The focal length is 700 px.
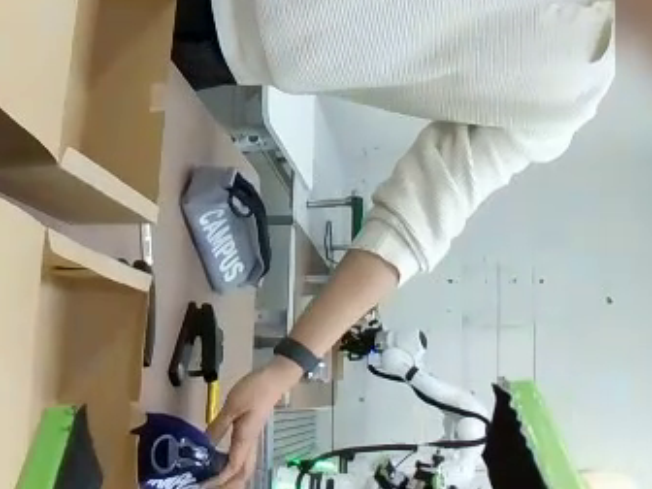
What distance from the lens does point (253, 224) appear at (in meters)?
1.00

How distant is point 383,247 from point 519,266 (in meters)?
2.82

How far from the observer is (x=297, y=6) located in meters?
0.81

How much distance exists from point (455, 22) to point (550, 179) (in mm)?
3067

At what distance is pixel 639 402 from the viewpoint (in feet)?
10.51

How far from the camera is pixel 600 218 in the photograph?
354.1 cm

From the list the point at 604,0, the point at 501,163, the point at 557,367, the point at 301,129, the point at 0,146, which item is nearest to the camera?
the point at 0,146

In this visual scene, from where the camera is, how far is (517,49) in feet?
2.63

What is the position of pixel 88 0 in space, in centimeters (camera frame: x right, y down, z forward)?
(-22.1, -23.0, 61.0)

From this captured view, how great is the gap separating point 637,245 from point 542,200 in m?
0.57

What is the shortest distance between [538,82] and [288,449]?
172.8cm

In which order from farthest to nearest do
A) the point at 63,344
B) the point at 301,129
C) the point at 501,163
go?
the point at 301,129, the point at 501,163, the point at 63,344

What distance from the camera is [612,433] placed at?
3190 mm

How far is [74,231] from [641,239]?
340.5 centimetres

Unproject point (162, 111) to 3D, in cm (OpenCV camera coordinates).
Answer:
(-14.6, -12.0, 61.2)

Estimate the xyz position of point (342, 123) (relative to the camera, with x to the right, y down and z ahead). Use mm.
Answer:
(93, -649, 3739)

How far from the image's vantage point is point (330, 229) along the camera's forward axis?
103.17 inches

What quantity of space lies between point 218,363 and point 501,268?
112.37 inches

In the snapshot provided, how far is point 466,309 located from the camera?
3580 millimetres

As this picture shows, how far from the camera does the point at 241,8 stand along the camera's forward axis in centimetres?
83.8

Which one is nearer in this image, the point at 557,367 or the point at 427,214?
the point at 427,214

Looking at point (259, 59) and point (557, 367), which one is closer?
point (259, 59)

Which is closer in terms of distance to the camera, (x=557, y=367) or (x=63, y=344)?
(x=63, y=344)
